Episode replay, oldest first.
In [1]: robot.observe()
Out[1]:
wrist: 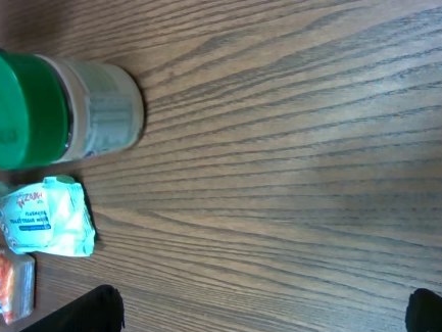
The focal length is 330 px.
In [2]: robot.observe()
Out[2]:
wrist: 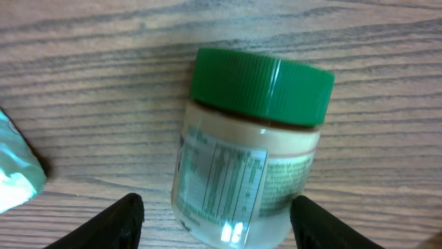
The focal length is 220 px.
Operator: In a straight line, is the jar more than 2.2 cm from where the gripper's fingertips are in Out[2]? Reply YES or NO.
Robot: YES
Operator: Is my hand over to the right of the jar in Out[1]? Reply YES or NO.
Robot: YES
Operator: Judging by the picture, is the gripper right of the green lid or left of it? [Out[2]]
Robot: left
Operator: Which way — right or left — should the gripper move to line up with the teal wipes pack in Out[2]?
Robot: left
